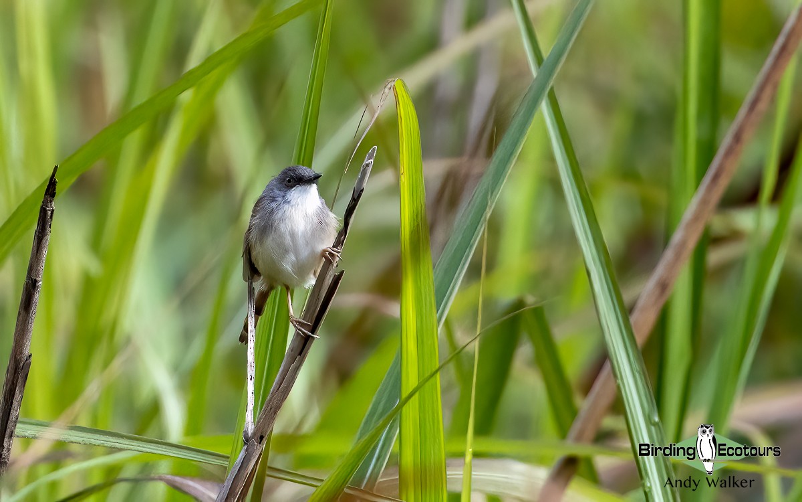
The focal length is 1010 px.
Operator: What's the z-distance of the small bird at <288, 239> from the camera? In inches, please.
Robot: 11.3 inches
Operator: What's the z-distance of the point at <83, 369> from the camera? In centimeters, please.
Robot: 34.0 centimeters
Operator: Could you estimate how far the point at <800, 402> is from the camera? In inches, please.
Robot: 15.0 inches
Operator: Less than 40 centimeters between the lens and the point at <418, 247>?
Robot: yep
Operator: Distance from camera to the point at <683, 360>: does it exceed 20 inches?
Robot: nope
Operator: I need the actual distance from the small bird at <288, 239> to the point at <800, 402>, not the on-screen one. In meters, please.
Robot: 0.213 meters
